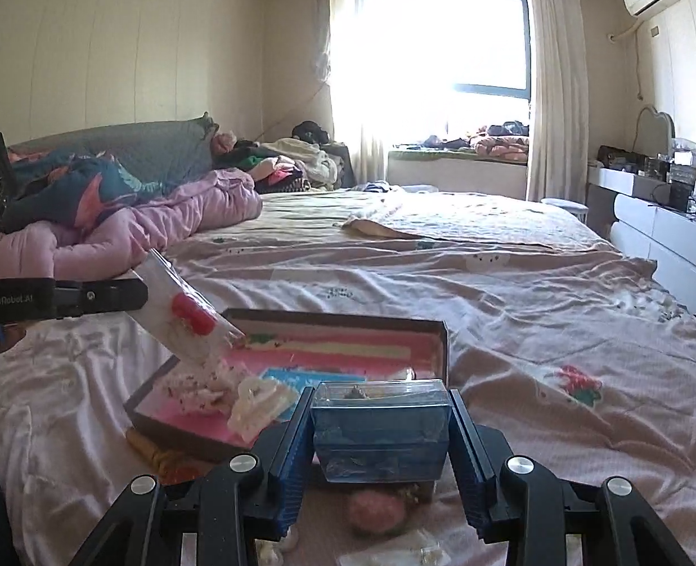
[request] Which one is more in the foreground, point (625, 408) or point (588, 259)? Use a full sentence.
[reply] In this photo, of point (625, 408) and point (588, 259), the one closer to the camera is point (625, 408).
[request] Estimate the camera's range to point (463, 205). (Unit: inches) Use a full sentence.
[reply] In this image, the depth of point (463, 205) is roughly 54.4 inches.
[request] what depth is point (363, 502) at
(Unit: inches) Use a full sentence.
[reply] By my estimate, point (363, 502) is 7.6 inches from the camera.
[request] What distance separates point (376, 162) from point (360, 436)? (Unit: inches) Use a full sentence.
[reply] Point (376, 162) and point (360, 436) are 114.2 inches apart.
[request] Point (444, 182) is it farther from camera than point (360, 436)? Yes or no?
[reply] Yes
[request] Please report the distance between the lens and point (376, 162). (Unit: inches) Use a full sentence.
[reply] The estimated depth of point (376, 162) from the camera is 109.7 inches.
[request] How long would a straight line from point (588, 259) to point (625, 408) be? (Unit: inches) Use a full sentence.
[reply] The distance from point (588, 259) to point (625, 408) is 19.9 inches.
